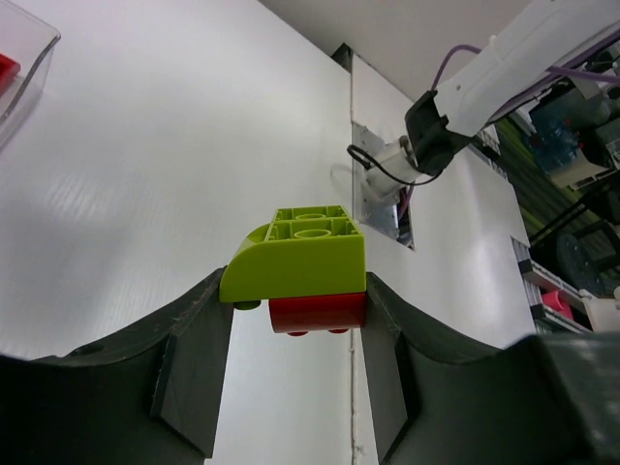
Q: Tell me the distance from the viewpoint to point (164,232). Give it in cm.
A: 35.2 cm.
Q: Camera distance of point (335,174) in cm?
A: 55.9 cm.
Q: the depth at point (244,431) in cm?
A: 32.4 cm.
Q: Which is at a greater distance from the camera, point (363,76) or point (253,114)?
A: Point (363,76).
